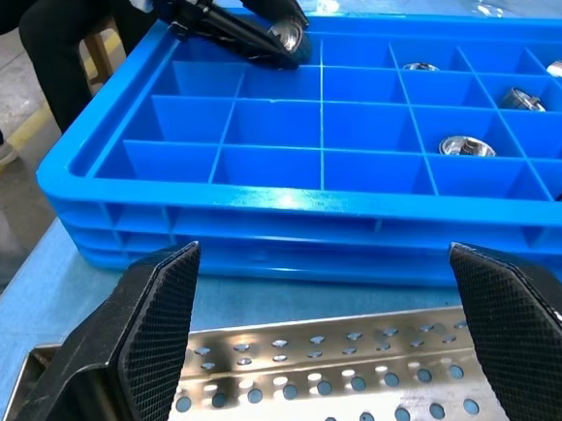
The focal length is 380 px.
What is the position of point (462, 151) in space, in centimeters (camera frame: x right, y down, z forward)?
(10.2, -3.3, 21.4)

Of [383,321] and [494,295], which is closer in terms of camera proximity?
[494,295]

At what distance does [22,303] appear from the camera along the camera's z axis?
18.2cm

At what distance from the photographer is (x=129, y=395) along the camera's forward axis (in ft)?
0.196

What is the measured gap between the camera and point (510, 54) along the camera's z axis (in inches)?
11.40

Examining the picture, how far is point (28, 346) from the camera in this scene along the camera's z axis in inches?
6.55

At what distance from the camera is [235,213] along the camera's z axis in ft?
0.505

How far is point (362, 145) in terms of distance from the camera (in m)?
0.236

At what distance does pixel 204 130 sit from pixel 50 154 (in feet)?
0.305

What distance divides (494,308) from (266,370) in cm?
10.6

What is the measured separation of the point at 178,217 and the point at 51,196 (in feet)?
0.168

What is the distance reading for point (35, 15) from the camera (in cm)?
86.3

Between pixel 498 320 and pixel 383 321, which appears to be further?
pixel 383 321

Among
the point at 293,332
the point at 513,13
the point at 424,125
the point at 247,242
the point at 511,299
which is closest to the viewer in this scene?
the point at 511,299

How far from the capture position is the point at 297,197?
146 millimetres

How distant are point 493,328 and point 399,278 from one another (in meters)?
0.096

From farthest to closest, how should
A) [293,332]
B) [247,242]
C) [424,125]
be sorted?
[424,125] → [247,242] → [293,332]

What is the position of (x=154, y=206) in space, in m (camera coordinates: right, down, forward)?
(-0.052, -0.002, 0.156)

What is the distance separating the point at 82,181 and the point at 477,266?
0.145m

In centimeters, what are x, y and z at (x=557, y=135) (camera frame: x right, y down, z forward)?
(16.8, -4.5, 22.9)

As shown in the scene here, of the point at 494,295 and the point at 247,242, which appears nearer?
the point at 494,295

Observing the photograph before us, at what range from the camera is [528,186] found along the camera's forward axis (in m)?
0.188

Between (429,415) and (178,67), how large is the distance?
25.4 centimetres
